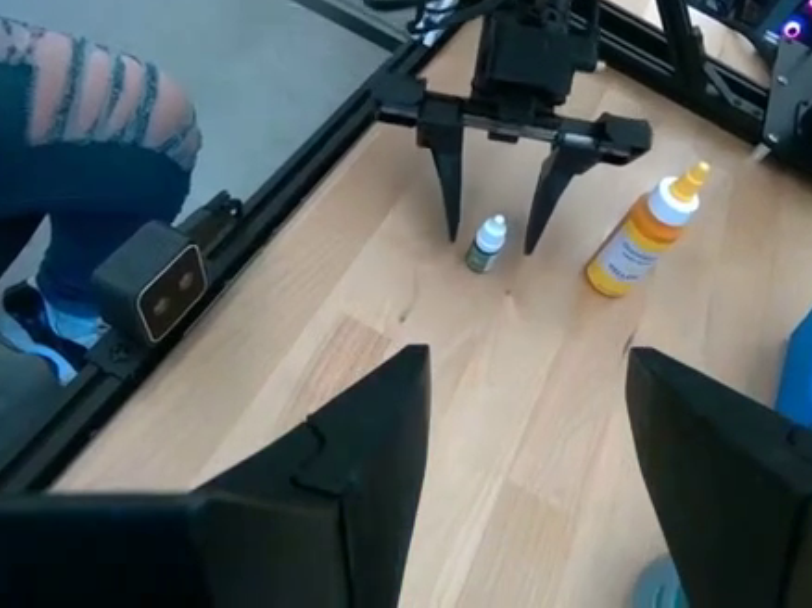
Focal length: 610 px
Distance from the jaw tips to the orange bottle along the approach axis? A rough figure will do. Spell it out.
twenty-six centimetres
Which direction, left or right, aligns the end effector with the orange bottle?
right
